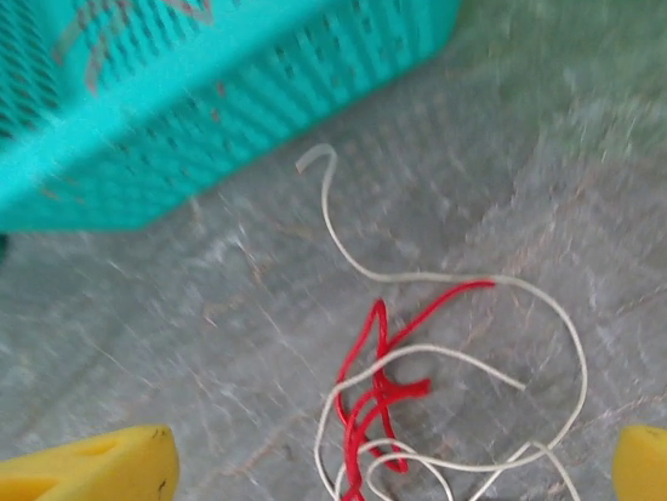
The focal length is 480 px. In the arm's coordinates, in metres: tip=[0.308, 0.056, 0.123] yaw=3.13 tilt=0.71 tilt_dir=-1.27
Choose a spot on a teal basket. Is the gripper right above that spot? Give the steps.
Teal basket: at (109, 146)
Spot straight below the gripper: (460, 408)
Error right in the image: about -0.083 m
Error up in the image: about 0.077 m
Image right, in the arm's axes = (cos(yaw), sin(yaw)) = (cos(3.13), sin(3.13)) = (-1.000, 0.012)
Image up, in the arm's axes = (-sin(yaw), cos(yaw)) = (-0.012, -1.000)
Move = error right * image right + error up * image up = -0.083 * (-1.000, 0.012) + 0.077 * (-0.012, -1.000) = (0.082, -0.078) m
Goal = tip + move = (0.308, 0.056) + (0.082, -0.078) = (0.390, -0.022) m
Distance to move = sqrt(0.082^2 + (-0.078)^2) = 0.113 m
Lined up (within 0.02 m)? 0.113 >= 0.02, so no
